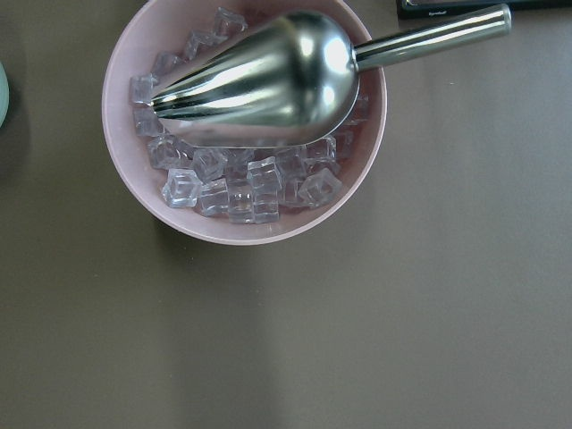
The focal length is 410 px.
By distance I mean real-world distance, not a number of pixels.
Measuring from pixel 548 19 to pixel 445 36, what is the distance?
0.202 m

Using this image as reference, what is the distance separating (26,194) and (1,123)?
0.223 feet

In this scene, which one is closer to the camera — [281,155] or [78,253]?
[281,155]

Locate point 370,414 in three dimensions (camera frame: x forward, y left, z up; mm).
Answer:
(373, -75, -182)

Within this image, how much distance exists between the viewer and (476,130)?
382mm

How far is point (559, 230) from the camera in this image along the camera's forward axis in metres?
0.375

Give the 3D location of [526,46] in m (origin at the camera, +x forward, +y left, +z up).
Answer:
(0.384, -0.224, 0.155)

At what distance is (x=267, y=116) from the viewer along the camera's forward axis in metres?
0.286

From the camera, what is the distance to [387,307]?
37.7 cm

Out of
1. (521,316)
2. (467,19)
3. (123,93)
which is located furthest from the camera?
(521,316)

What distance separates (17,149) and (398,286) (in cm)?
38.2

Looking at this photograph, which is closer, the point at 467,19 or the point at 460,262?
the point at 467,19

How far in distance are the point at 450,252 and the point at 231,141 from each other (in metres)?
0.221

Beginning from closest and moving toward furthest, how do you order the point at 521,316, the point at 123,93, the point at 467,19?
1. the point at 467,19
2. the point at 123,93
3. the point at 521,316

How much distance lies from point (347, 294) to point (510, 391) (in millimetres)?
169

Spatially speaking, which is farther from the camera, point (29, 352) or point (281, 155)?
point (29, 352)

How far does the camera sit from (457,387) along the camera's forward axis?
1.220 feet

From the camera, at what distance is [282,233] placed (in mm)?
290

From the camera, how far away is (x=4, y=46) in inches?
15.71

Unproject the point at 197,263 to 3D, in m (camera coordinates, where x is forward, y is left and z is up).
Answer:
(0.384, 0.084, -0.047)

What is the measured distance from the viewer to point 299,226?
0.944 ft

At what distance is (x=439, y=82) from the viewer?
1.263ft

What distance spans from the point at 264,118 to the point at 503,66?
0.812ft
